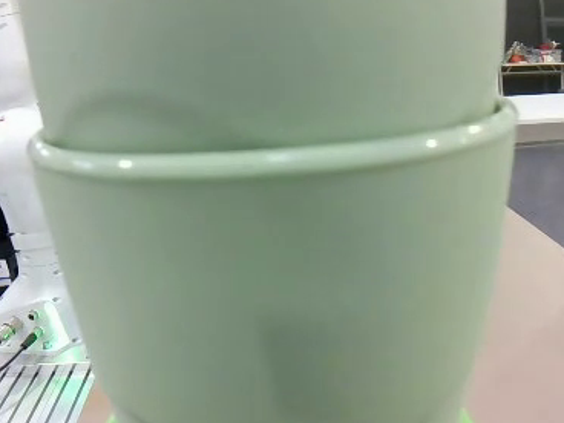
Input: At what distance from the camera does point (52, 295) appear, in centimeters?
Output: 83.4 centimeters
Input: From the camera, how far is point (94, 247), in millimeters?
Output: 65 millimeters
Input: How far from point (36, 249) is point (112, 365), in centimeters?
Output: 82.6 centimeters
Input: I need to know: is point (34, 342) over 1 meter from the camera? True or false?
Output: false
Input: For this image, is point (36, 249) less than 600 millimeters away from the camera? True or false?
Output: false
